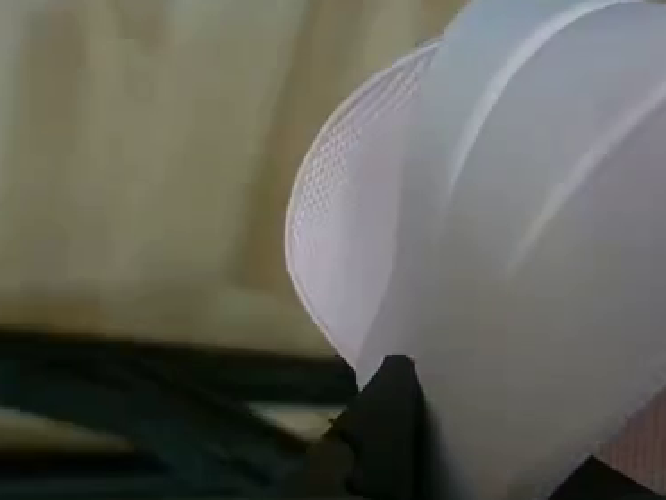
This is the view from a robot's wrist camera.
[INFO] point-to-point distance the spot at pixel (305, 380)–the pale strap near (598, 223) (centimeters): 24.2
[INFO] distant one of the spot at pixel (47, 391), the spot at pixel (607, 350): spot at pixel (47, 391)
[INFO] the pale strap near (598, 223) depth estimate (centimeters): 7.2
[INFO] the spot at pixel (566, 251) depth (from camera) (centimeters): 7.4
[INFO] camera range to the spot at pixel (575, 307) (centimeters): 7.0
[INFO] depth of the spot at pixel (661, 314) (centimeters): 6.2
